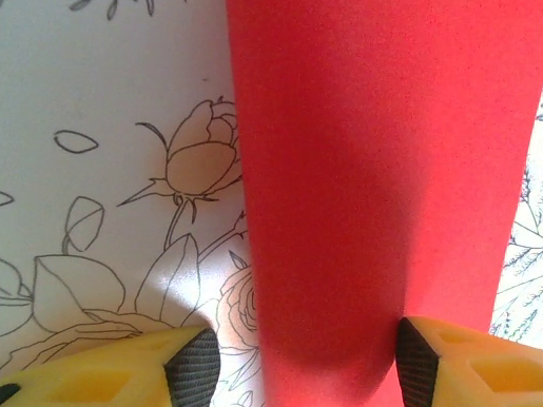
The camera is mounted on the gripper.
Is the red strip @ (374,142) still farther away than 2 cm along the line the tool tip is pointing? no
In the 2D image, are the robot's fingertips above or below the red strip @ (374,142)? below
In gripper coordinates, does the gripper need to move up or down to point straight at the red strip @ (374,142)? up
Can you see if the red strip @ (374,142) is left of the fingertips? no
